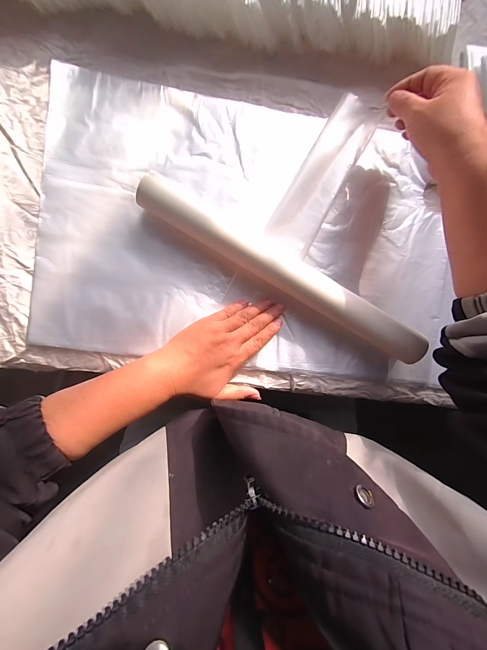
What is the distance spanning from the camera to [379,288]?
1.137 feet

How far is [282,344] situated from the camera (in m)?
0.333

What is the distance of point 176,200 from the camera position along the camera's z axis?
0.284 meters

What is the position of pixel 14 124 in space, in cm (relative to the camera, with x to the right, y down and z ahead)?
(-24.9, -21.8, 29.5)

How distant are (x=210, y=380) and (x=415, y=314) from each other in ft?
0.911

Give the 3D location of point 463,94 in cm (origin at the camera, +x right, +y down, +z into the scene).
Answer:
(18.9, -19.8, 23.4)

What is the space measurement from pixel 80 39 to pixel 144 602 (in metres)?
0.492

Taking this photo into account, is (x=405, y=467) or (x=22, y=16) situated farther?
(x=22, y=16)

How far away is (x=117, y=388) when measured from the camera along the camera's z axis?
0.856 ft

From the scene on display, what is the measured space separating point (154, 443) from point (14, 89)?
0.398 meters

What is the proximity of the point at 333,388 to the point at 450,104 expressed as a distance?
0.301 meters

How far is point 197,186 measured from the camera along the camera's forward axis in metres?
0.316

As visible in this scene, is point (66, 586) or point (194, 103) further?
point (194, 103)

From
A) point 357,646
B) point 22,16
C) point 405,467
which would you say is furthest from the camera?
point 22,16

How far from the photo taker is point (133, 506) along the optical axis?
0.575ft

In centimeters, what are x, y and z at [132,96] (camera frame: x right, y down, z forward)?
(-12.4, -25.6, 30.5)

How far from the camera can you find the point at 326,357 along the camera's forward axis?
340 mm

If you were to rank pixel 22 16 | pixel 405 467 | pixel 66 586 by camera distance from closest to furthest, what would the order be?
pixel 66 586, pixel 405 467, pixel 22 16

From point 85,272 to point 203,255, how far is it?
13.3 cm

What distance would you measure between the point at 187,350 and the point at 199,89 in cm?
30.2

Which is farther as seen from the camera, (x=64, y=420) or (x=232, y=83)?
(x=232, y=83)

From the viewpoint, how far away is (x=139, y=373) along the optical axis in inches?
10.58

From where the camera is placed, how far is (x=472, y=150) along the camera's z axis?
22.7 centimetres
